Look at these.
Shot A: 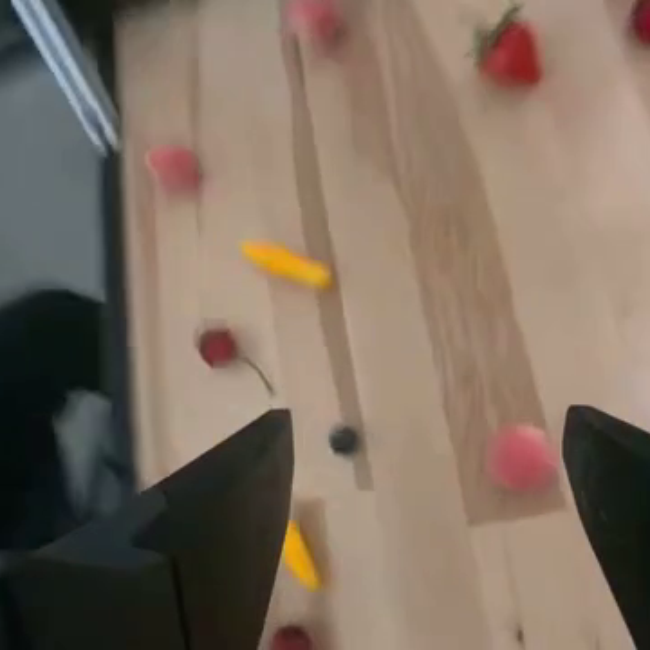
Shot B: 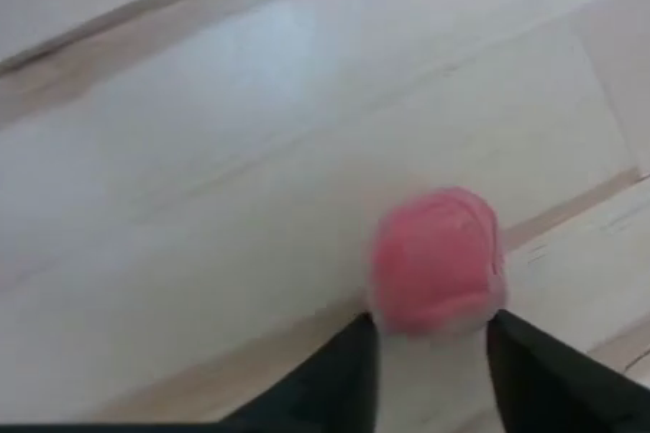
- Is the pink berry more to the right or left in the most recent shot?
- right
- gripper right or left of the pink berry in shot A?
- left
